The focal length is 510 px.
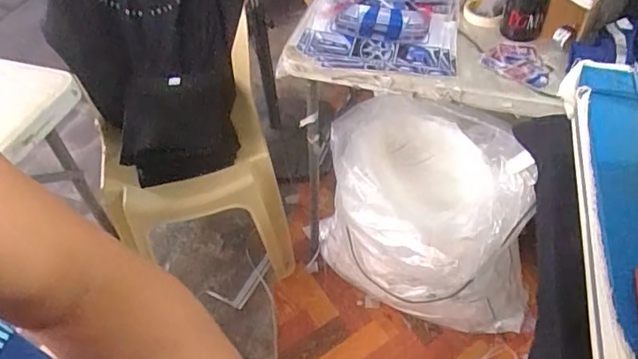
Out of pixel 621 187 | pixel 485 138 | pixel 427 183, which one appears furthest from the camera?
pixel 427 183

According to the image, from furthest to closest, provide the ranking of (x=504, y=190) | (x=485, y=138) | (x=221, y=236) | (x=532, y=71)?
(x=221, y=236) → (x=485, y=138) → (x=504, y=190) → (x=532, y=71)

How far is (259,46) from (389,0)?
26.00 inches

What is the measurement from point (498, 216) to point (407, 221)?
20.0 cm

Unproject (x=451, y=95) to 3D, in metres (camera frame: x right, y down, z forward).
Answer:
(0.259, -0.164, 0.970)

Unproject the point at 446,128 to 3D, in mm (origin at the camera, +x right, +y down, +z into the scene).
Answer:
(344, -136, 1345)

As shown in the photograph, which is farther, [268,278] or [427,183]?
[268,278]

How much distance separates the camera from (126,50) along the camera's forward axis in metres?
1.38

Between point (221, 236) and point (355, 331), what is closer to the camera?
point (355, 331)

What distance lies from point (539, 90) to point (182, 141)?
2.780 feet

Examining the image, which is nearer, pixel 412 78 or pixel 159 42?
pixel 412 78

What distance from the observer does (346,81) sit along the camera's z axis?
1.03m

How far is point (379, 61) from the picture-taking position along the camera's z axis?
3.424ft

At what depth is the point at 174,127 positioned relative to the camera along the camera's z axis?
1334mm

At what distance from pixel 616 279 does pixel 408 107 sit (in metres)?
1.02

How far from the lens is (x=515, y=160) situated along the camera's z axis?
3.389ft

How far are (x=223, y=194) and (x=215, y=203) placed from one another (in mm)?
36

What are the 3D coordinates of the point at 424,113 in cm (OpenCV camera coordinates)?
(28.4, -17.6, 133.9)

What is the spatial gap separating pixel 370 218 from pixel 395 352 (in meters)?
0.52

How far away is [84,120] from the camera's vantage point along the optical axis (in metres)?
2.33

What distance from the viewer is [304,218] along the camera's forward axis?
5.771 feet

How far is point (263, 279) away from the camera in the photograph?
1.63 m

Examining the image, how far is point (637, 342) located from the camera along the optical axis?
326mm
